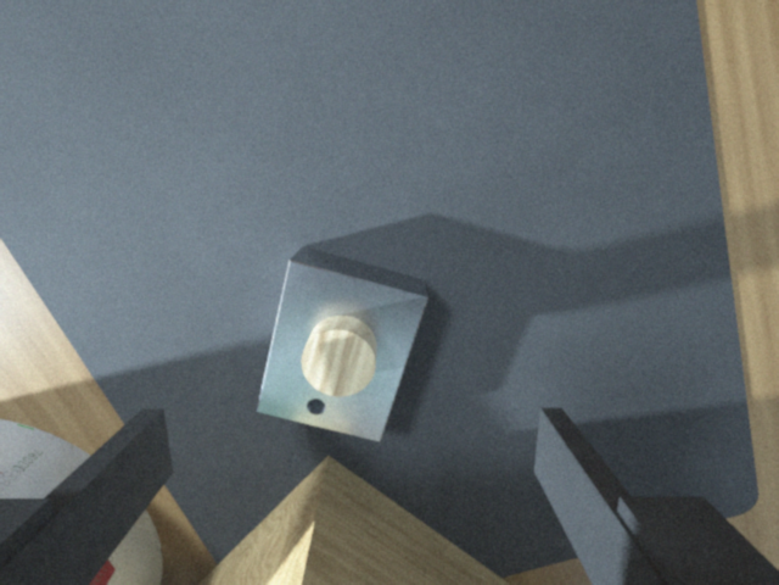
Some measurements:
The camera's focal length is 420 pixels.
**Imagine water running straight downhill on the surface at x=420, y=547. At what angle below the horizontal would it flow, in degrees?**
90°

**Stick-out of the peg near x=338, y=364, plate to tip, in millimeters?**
13 millimeters

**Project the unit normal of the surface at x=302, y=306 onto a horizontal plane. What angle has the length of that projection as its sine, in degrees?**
0°

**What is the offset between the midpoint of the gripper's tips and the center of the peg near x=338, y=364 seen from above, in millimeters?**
15 millimeters

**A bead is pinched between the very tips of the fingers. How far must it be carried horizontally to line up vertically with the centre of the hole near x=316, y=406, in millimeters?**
21 millimeters

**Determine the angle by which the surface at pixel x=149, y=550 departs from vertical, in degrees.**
6°

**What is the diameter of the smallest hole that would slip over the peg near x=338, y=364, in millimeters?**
24 millimeters

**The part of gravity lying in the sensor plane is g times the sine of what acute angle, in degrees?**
18°

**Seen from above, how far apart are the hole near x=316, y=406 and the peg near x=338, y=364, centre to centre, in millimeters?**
27 millimeters

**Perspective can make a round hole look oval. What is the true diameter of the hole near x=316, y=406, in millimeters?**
7 millimeters

